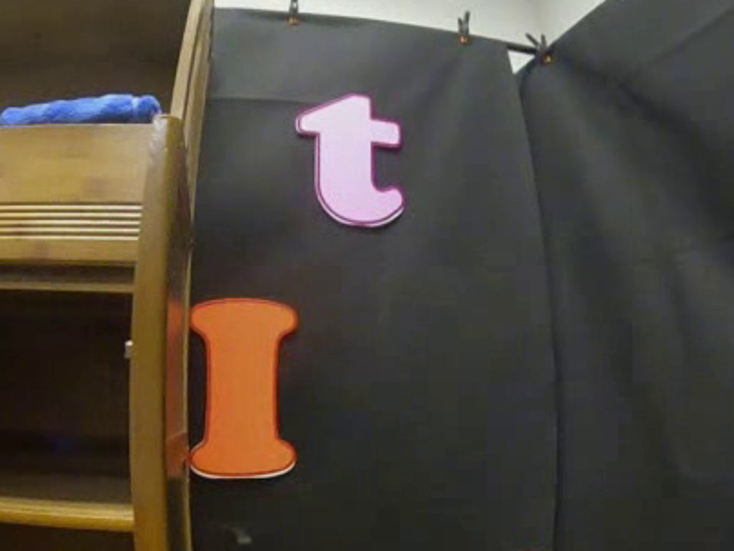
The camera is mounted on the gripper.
Query: Which object has the greater depth, the surface at [458, 475] or the surface at [707, 533]?
Result: The surface at [458, 475], by depth.
Query: Which is closer: the surface at [520, 322], the surface at [378, 539]?
Result: The surface at [378, 539].
Query: Distance of the surface at [233, 139] from camera < 70cm? Return a boolean.
Result: False
